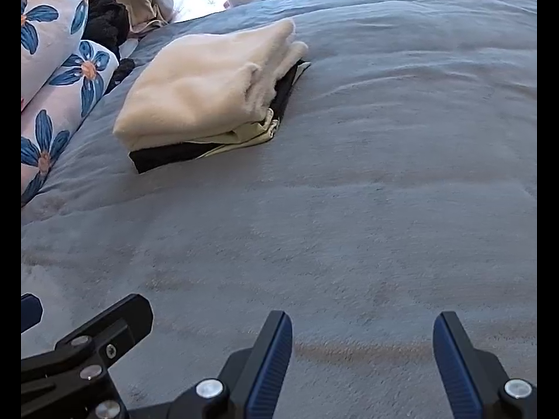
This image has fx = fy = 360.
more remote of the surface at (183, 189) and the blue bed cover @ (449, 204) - The surface at (183, 189)
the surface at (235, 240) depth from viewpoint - 15.2 inches
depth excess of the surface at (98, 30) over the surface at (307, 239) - 26.6 inches
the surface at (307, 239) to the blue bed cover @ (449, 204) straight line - 5.7 inches
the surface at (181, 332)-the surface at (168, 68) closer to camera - The surface at (181, 332)
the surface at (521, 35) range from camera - 20.4 inches
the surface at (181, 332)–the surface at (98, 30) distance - 45.7 inches
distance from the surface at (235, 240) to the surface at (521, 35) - 25.2 inches
